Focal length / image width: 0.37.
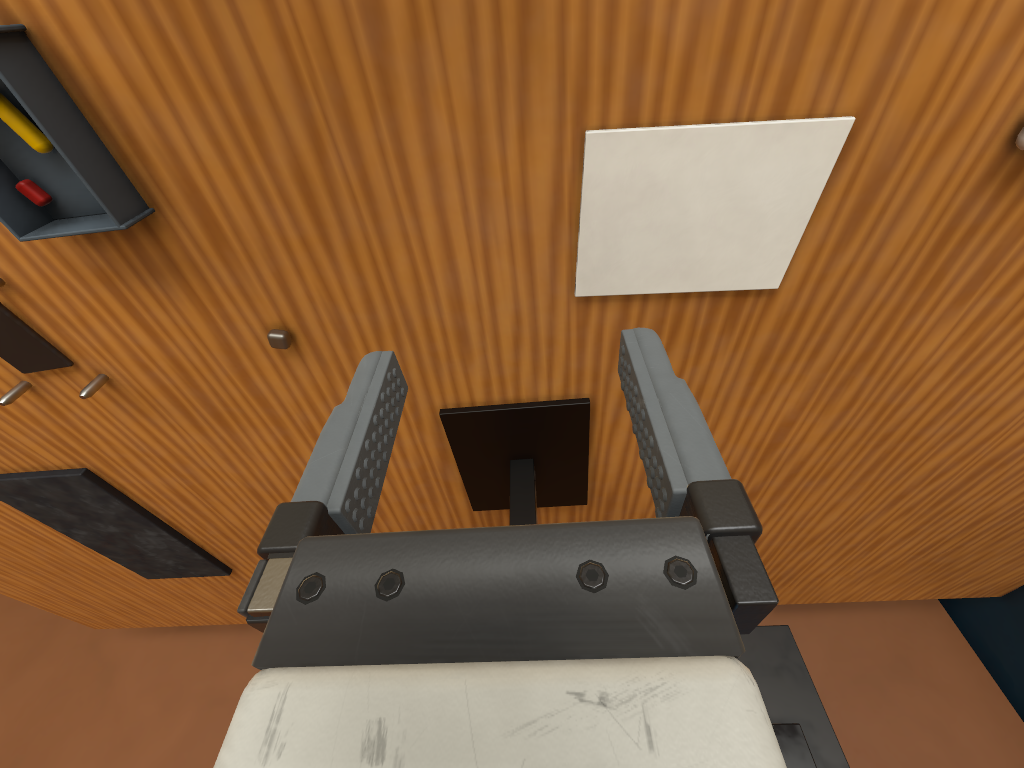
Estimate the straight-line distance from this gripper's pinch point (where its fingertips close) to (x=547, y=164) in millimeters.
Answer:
433

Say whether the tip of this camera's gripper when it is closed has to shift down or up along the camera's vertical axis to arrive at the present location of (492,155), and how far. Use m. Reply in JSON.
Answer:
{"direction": "up", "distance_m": 0.257}

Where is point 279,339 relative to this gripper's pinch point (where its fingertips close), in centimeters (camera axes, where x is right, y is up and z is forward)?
(-35.8, 6.1, 50.3)

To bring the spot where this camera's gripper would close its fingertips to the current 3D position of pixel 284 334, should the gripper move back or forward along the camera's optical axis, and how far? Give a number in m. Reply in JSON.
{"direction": "forward", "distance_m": 0.506}

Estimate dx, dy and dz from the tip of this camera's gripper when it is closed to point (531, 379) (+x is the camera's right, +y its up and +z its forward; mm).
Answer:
(36, 0, 591)

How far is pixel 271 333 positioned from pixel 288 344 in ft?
0.092

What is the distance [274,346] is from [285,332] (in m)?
0.029

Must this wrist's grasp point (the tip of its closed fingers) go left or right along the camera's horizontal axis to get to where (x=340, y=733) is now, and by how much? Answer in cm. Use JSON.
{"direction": "left", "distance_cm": 2.0}

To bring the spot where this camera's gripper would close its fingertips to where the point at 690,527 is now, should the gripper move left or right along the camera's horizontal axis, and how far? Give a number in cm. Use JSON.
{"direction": "right", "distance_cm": 3.0}

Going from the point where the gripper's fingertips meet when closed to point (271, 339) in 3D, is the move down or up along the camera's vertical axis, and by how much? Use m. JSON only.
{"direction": "up", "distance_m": 0.061}

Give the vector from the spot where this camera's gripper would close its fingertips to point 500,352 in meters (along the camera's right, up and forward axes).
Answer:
(-0.018, 0.044, 0.549)

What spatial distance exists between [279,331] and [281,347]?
25 millimetres

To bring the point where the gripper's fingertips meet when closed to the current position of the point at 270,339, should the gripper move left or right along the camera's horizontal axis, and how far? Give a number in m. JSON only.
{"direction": "left", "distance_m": 0.371}

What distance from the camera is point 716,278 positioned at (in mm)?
575

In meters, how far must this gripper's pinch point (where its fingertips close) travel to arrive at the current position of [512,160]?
0.430

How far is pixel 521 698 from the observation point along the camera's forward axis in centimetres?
5.2

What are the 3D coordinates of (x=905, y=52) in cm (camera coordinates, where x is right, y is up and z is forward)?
(39.3, 33.1, 41.0)

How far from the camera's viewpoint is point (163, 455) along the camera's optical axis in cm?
87.7

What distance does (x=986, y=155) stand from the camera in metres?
0.474

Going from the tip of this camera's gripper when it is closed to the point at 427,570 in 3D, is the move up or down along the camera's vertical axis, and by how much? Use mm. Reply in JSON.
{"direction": "down", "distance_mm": 37}
